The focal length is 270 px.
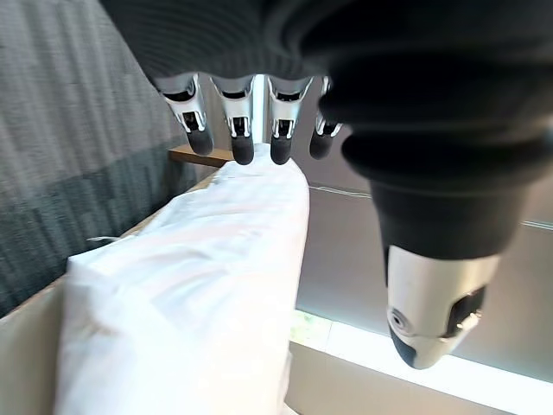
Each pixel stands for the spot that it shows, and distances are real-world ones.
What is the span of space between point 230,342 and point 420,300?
1.105ft

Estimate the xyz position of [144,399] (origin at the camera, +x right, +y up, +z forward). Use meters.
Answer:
(-0.135, -0.174, 0.266)

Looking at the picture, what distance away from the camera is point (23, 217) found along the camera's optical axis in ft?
1.816

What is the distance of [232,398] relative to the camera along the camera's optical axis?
351 millimetres

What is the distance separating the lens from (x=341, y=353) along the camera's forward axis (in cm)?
138.6

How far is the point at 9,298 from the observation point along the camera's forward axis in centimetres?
56.9

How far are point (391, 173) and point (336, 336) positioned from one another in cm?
154.9

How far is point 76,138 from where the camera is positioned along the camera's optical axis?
60.4cm

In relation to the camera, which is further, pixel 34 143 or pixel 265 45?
pixel 34 143

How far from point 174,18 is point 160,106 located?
84.1 cm

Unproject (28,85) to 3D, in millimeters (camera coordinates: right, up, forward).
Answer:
(-475, 259, 502)

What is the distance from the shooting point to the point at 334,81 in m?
0.060

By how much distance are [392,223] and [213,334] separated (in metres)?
0.333

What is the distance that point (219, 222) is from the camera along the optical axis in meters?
0.498

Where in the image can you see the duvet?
(200, 303)

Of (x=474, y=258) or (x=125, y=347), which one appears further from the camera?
(x=125, y=347)

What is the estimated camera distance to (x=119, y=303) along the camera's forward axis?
0.312 m

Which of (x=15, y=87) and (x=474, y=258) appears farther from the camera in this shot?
(x=15, y=87)
